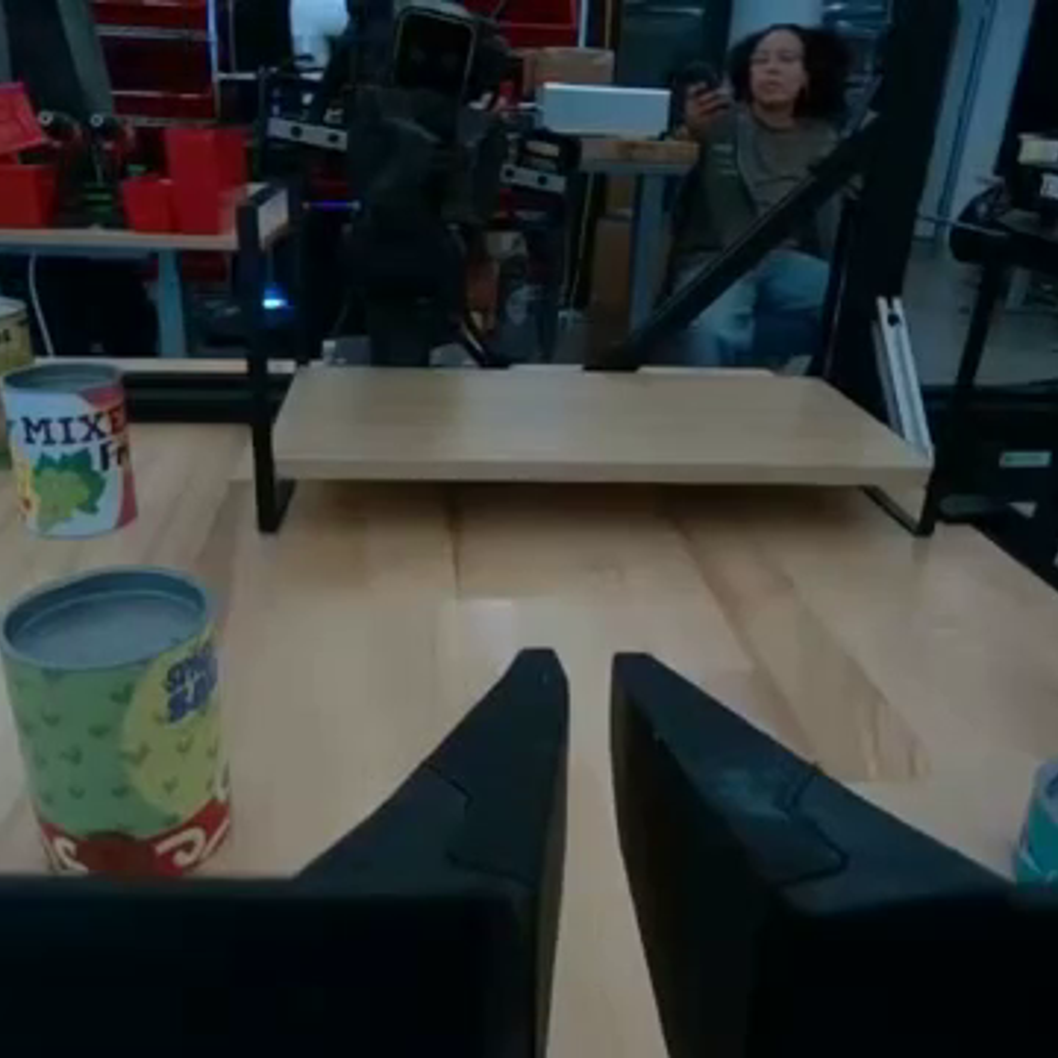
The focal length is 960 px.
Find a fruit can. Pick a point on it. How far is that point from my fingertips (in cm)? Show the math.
Where the fingertips would meet: pixel (605, 704), depth: about 11.0 cm
Fruit can: pixel (104, 636), depth: about 30.5 cm
Ahead = object depth - fingertip depth = 30.5 - 11.0 = 19.5 cm
Right of the fingertips: about -14.3 cm
Down from the fingertips: about 1.3 cm
Straight-line distance = sqrt(ahead^2 + right^2 + down^2) = sqrt(19.5^2 + (-14.3)^2 + 1.3^2) = 24.2 cm
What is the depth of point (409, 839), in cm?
6.3
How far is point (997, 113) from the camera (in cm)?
481.3
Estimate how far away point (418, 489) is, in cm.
63.0
